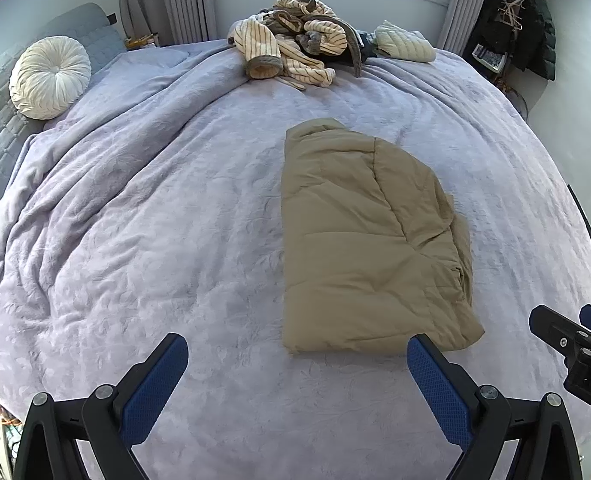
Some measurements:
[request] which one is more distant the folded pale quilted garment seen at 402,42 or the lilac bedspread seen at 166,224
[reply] The folded pale quilted garment
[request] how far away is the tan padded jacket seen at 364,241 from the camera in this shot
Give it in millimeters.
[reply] Approximately 312 mm
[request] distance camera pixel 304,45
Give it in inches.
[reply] Approximately 28.9 in
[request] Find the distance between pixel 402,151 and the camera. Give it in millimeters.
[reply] Approximately 357 mm
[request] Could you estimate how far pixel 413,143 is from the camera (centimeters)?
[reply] Approximately 58.8 cm
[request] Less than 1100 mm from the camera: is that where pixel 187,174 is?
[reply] Yep
